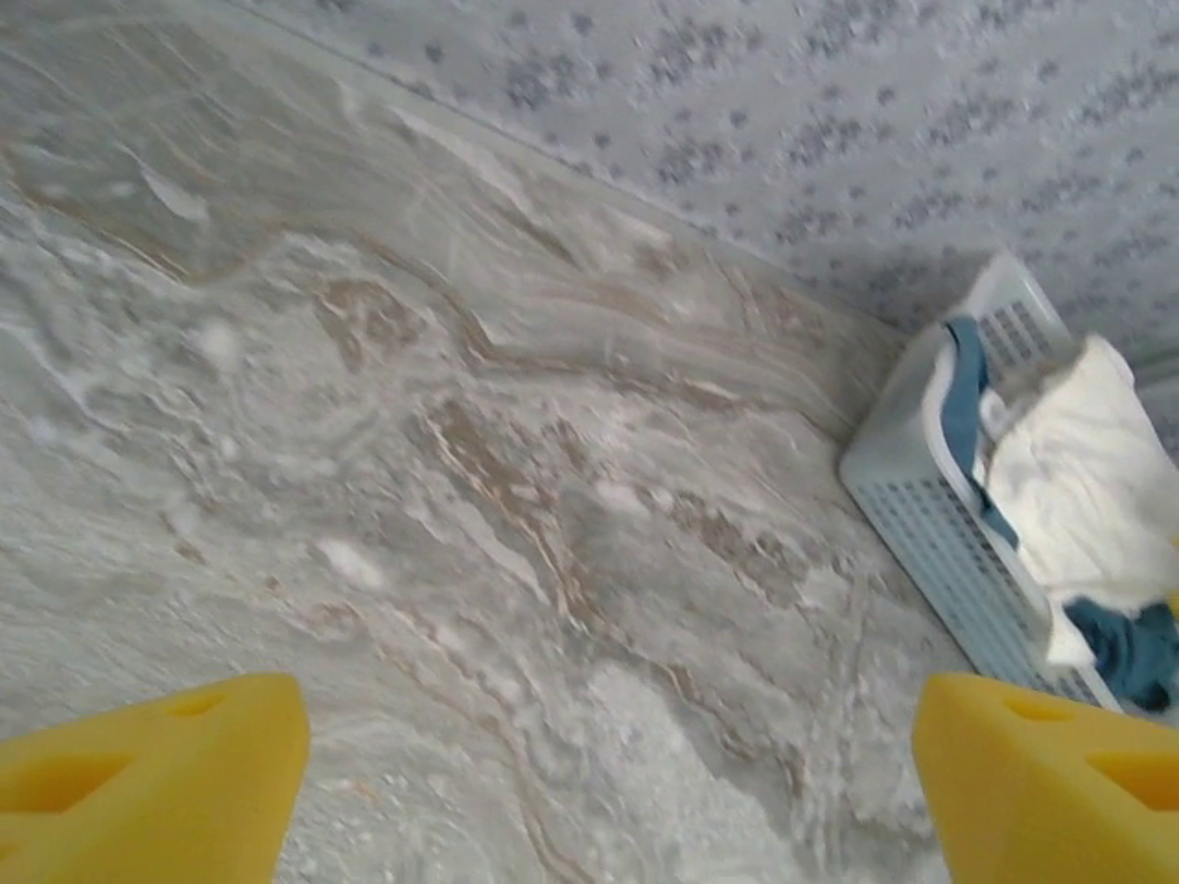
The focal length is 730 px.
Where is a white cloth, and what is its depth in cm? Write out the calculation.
Position in the image: (1082, 479)
Edge pixels: (1045, 379), (1131, 614)
Apparent size = √((1131 − 1045)² + (614 − 379)²) = 250 px
Actual size ≈ 18.5 cm
Distance from the camera = focal length × actual size / apparent size = 730 × 18.5 / 250 = 54.0 cm
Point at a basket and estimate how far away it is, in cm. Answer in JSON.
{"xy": [898, 470], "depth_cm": 47.0}
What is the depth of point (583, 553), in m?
0.388
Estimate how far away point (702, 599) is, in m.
0.428
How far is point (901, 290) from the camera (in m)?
0.618
